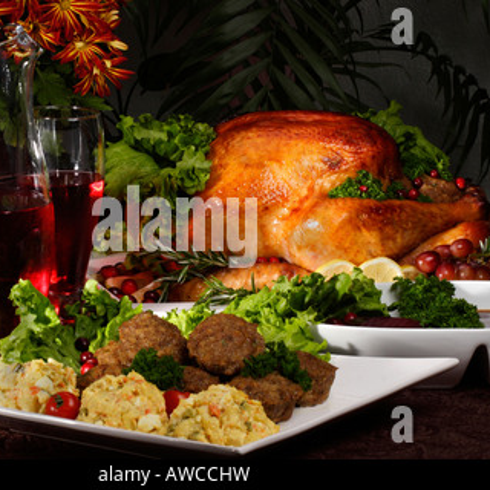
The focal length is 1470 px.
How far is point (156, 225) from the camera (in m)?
1.534
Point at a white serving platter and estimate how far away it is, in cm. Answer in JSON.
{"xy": [302, 420], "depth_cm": 95.5}
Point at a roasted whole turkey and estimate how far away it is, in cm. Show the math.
Pixel: (322, 166)
Edge pixels: (209, 156), (487, 233)
Size in the image = √((487 - 209)² + (233 - 156)²) = 288 px
Physical size ≈ 29.9 cm
Depth = focal length × physical size / size in the image = 1470 × 29.9 / 288 = 152.6 cm
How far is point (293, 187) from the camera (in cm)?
151.8
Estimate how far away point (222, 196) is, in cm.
153.1
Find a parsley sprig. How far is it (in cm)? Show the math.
Pixel: (434, 303)
Edge pixels: (392, 288), (483, 325)
Size in the image = √((483 - 392)² + (325 - 288)²) = 98 px
Physical size ≈ 7.3 cm
Depth = focal length × physical size / size in the image = 1470 × 7.3 / 98 = 109.5 cm
